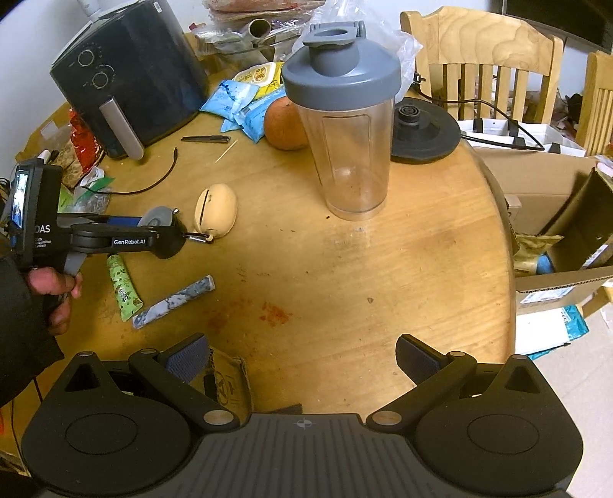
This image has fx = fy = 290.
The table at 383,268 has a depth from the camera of twenty-nine centimetres.
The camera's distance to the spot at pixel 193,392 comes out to seven centimetres.
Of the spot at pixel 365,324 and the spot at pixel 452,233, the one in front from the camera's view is the spot at pixel 365,324.
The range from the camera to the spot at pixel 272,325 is twenty-six centimetres.
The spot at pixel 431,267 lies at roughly twenty-eight centimetres from the camera.
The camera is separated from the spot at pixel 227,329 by twenty-six centimetres.
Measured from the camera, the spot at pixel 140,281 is twenty-nine centimetres away.
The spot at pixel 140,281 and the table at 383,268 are twenty-seven centimetres apart.
